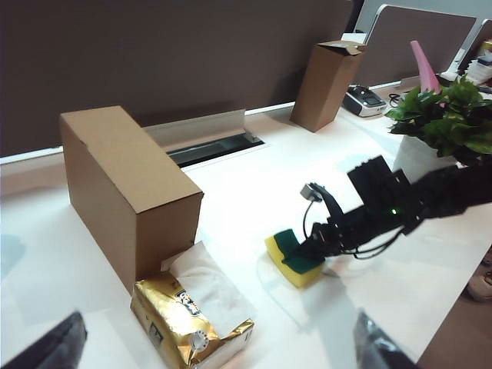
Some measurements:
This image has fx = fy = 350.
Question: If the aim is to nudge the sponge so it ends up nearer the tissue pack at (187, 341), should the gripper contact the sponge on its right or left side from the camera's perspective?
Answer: right

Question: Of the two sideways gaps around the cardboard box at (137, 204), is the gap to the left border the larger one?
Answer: no

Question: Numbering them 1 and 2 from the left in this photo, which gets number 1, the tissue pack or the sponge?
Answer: the tissue pack

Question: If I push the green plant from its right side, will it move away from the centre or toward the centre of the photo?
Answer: toward the centre

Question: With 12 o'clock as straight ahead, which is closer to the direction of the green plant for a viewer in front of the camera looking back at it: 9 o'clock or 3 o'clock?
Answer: 9 o'clock

